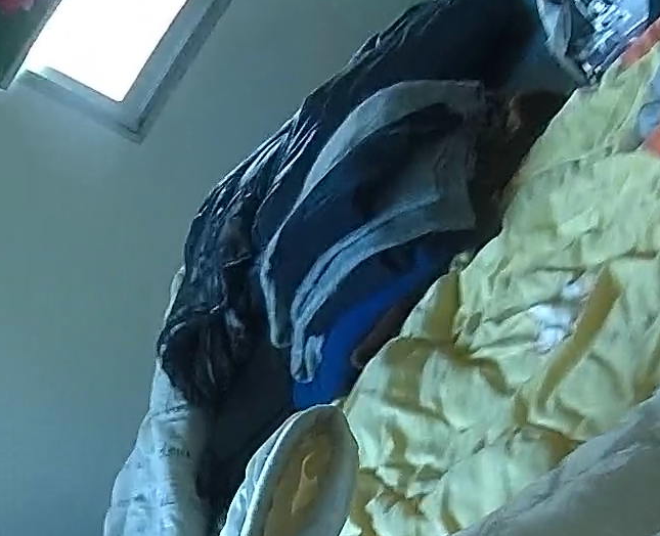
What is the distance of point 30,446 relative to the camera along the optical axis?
1.94m

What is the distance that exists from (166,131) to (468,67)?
137.5 centimetres

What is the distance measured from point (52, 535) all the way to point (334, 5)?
5.659 ft

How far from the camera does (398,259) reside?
1.949 ft

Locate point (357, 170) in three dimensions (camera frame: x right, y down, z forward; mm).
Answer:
(23, -81, 627)

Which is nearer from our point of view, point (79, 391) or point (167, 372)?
point (167, 372)

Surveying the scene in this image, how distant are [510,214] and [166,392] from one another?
0.60 m

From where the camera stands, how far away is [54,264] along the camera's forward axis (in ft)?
6.45

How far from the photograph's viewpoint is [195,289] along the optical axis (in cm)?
96.1

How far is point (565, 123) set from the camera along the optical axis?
1.851 feet

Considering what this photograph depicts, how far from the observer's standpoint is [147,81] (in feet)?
6.69

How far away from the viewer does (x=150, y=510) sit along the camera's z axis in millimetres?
995

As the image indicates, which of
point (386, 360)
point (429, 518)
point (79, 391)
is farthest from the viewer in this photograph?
point (79, 391)

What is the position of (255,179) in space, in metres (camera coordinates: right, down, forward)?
(-0.097, -0.119, 1.007)

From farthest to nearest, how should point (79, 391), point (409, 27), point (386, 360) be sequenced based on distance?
point (79, 391), point (409, 27), point (386, 360)

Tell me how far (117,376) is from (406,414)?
5.352 feet

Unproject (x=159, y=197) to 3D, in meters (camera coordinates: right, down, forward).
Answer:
(-0.458, -0.198, 2.038)

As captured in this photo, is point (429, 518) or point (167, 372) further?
point (167, 372)

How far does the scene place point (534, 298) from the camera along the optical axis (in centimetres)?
49.1

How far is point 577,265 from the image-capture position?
464mm

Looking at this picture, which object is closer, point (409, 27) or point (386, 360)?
point (386, 360)

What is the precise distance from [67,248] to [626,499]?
6.271 ft

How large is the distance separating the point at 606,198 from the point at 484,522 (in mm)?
233
